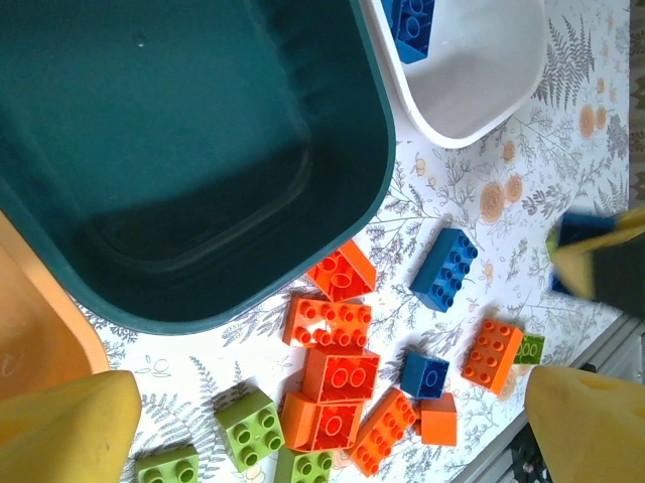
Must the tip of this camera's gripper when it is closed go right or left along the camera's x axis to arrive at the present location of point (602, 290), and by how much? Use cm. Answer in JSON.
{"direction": "right", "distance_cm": 16.7}

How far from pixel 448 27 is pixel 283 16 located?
0.162 meters

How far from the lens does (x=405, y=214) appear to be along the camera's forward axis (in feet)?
1.016

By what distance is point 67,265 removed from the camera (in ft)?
0.416

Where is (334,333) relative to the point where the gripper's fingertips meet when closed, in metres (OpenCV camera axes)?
(0.004, 0.028, 0.174)

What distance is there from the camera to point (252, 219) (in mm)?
229

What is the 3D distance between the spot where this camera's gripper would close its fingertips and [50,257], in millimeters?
99

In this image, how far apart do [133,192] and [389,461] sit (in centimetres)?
28.9

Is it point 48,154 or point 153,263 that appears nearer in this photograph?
point 48,154

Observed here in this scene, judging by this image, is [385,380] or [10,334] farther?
[385,380]

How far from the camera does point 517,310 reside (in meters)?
0.423

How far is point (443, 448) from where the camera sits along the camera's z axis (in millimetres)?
371

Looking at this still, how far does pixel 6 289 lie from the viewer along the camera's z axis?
167mm

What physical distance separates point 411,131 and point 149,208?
150 mm

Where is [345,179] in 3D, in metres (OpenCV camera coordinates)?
(0.011, -0.036, 0.224)

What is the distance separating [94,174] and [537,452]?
52.2 cm

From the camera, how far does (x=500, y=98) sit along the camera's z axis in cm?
27.9

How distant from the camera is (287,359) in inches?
10.21

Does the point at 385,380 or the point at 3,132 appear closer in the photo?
the point at 3,132

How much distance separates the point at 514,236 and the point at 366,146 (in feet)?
0.862

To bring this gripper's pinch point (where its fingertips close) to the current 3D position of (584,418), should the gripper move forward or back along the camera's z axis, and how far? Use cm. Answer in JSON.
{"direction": "back", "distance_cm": 1.9}

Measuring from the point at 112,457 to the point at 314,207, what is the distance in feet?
0.521

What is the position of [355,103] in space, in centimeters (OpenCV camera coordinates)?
(1.6, -7.4, 21.0)

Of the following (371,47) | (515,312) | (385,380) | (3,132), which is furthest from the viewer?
(515,312)

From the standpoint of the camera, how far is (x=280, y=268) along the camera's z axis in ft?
0.590

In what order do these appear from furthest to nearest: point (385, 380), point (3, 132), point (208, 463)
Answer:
point (385, 380)
point (208, 463)
point (3, 132)

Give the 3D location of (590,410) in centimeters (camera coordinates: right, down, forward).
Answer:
(4.9, 3.1, 7.3)
